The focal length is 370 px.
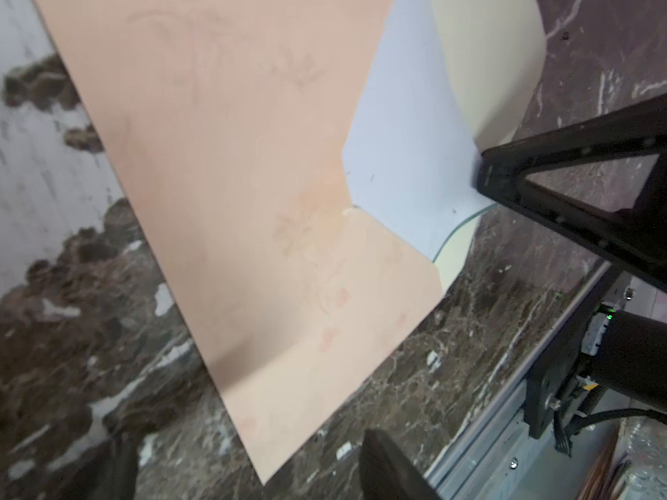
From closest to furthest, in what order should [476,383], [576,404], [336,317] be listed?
[336,317]
[476,383]
[576,404]

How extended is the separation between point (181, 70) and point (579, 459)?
618mm

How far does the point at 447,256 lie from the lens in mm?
184

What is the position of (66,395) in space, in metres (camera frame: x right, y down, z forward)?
(-0.061, 0.031, 0.073)

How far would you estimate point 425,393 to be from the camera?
0.674 ft

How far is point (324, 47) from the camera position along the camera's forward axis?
0.10m

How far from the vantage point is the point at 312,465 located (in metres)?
0.15

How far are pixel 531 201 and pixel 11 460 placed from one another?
187mm

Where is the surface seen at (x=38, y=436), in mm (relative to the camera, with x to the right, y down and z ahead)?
(-66, 40, 71)

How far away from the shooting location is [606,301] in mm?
382

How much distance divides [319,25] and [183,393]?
0.331ft

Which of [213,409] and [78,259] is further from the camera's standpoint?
[213,409]

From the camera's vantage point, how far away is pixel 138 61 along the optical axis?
68 mm

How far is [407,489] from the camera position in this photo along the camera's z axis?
0.08m

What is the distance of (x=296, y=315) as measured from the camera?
0.12 m

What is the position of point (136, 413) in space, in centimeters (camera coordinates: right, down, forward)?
(-5.1, 4.0, 8.8)

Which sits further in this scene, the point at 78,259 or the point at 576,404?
the point at 576,404

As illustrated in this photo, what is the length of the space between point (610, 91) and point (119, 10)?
314mm

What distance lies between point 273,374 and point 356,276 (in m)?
0.04

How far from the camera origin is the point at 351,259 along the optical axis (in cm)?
13.4

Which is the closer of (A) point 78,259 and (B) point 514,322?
(A) point 78,259

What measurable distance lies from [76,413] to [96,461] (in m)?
0.01

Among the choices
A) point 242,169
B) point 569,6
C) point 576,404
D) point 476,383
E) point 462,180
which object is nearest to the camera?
point 242,169
